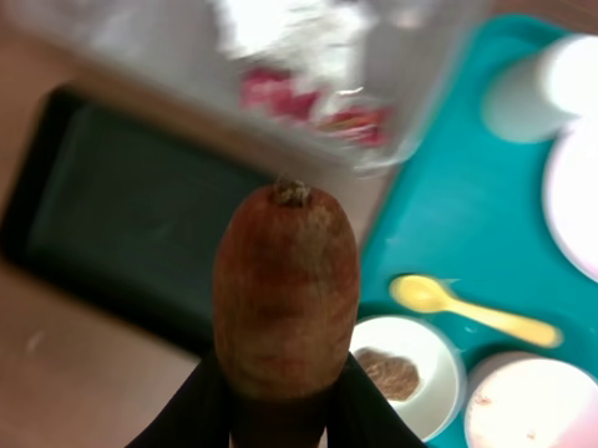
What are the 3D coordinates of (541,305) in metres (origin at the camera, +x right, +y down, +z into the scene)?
(0.229, 0.077, 0.391)

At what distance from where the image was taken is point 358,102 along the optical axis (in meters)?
0.370

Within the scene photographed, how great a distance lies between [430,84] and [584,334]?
27.7 centimetres

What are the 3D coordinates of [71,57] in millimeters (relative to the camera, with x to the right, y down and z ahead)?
(-226, -166, 389)

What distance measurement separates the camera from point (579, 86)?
29.6cm

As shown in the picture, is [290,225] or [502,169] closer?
[290,225]

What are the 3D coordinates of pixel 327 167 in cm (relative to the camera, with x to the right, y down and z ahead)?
(2.6, -5.4, 39.0)

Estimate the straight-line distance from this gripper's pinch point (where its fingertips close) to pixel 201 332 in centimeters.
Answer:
33.1

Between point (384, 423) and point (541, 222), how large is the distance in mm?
389

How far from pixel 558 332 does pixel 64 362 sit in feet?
1.637

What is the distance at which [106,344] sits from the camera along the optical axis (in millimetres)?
413

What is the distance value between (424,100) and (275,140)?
14.1cm

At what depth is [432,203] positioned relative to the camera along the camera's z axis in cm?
38.8

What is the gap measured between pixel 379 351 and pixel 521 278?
0.496 feet

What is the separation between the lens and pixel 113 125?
1.284 feet

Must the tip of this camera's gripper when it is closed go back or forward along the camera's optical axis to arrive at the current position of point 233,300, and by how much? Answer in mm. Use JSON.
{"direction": "back", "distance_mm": 27}

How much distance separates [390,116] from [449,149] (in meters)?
0.064

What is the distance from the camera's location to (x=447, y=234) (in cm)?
38.9

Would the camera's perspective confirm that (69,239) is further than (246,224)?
Yes

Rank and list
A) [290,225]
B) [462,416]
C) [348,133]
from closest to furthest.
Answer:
[290,225] < [348,133] < [462,416]

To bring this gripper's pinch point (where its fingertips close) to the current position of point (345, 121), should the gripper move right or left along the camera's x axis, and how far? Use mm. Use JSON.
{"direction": "right", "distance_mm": 44}

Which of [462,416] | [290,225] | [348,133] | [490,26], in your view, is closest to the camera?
[290,225]

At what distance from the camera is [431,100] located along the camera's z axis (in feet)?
1.238

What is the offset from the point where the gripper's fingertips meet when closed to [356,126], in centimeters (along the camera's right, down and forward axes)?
(5.3, -11.5, 24.4)

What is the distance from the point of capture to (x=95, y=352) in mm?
414

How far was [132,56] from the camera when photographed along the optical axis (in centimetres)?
38.5
